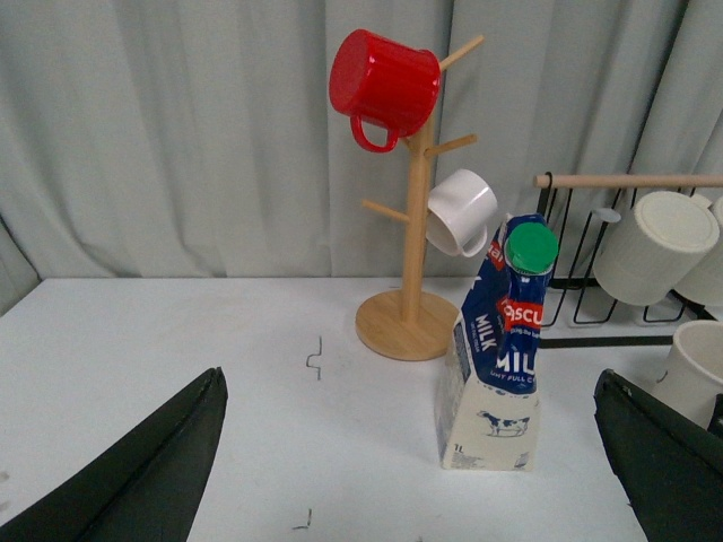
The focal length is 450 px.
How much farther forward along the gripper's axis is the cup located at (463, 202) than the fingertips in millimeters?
approximately 351mm
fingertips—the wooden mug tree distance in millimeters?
approximately 414mm
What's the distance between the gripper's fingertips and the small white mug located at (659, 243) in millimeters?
approximately 400mm
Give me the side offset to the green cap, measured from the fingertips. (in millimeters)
93mm to the right
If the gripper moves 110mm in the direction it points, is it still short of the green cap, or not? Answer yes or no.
yes
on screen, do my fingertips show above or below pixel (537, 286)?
below
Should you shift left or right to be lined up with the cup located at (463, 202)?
right
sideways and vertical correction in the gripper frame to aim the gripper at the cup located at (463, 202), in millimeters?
94mm to the right and 91mm down
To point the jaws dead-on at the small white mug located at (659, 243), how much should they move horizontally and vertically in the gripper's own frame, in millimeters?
260mm to the right and 105mm down
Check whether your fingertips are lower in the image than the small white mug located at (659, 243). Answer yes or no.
yes
